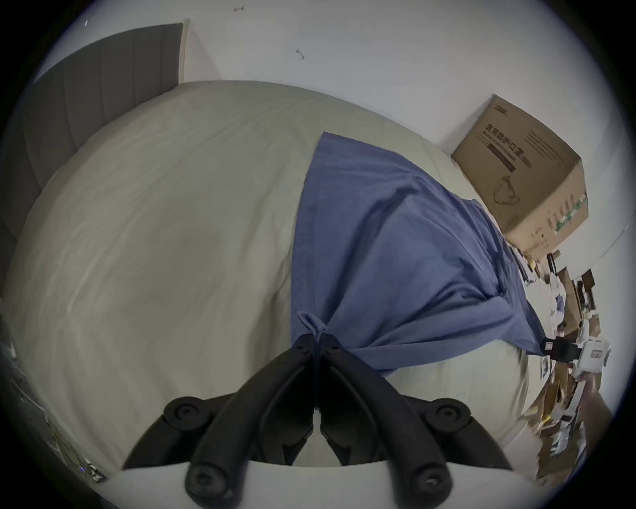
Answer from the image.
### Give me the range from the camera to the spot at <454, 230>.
258 millimetres

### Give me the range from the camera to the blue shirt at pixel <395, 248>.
207 millimetres

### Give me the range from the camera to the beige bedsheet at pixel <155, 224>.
149 millimetres

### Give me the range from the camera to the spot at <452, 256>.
224 millimetres

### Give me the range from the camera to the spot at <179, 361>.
103 millimetres

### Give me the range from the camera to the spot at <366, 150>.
327 millimetres

